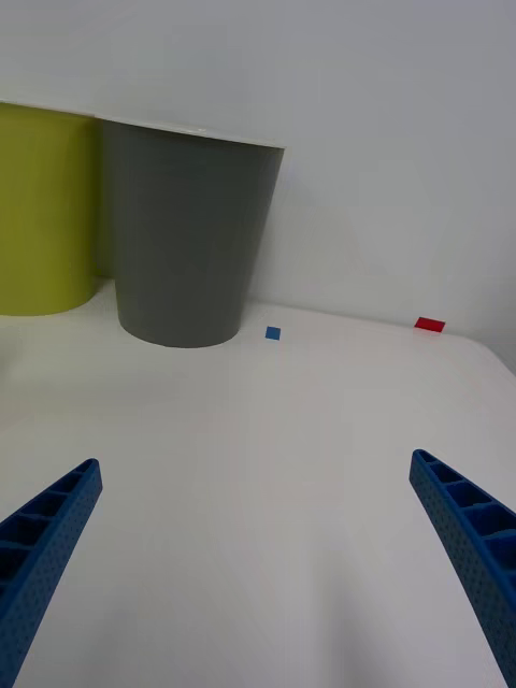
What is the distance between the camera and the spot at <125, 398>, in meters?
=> About 0.40 m.
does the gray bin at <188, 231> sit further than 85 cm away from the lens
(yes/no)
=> No.
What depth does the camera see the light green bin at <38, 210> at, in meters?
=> About 0.47 m.
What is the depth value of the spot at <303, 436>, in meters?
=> About 0.38 m.
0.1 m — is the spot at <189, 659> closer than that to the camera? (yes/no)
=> No.
